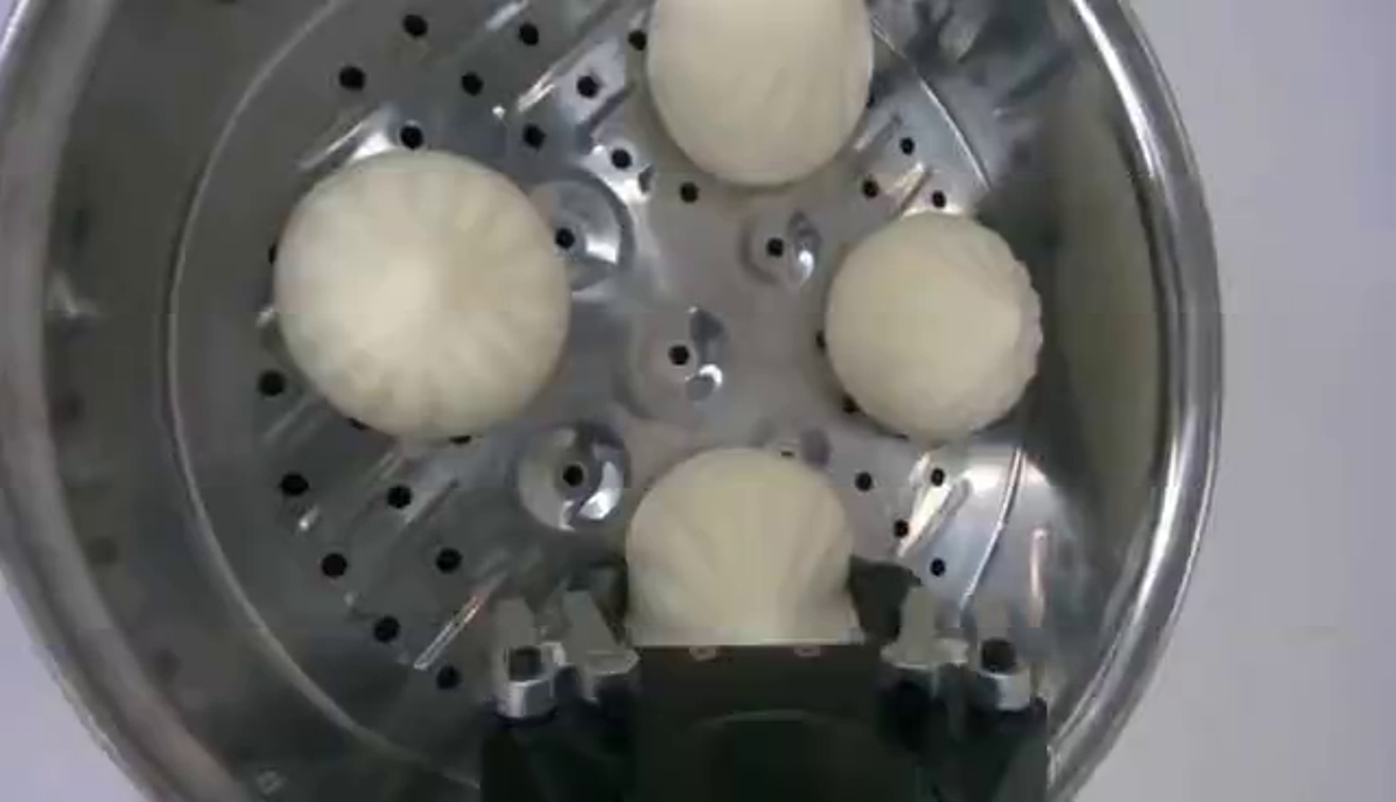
depth of the dough at pixel column 424, row 297
167 millimetres.
From this photo, how wide is the dough at pixel column 424, row 297?
70 millimetres.
